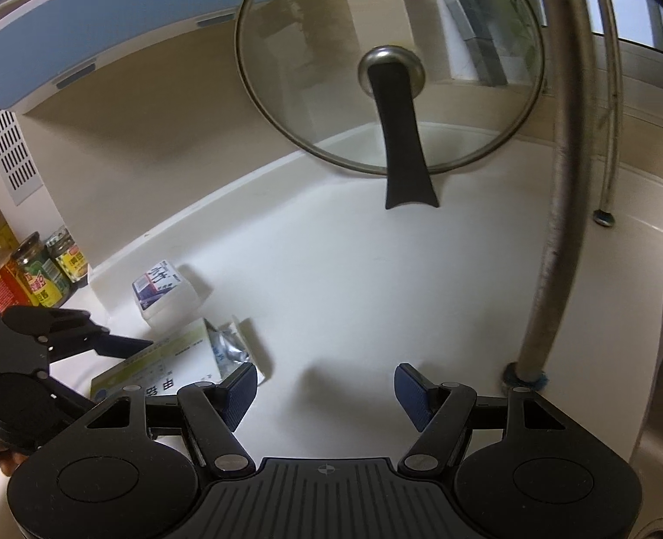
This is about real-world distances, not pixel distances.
the spot at (219,208) ↔ the spot at (491,394) distance: 34.1 centimeters
the spot at (166,269) camera range: 30.3 centimeters
depth gap the spot at (219,208) vs the spot at (595,237): 13.2 centimeters
the spot at (491,394) distance to camera: 16.0 centimeters
the spot at (592,324) to the spot at (166,269) straight line: 38.0 centimeters
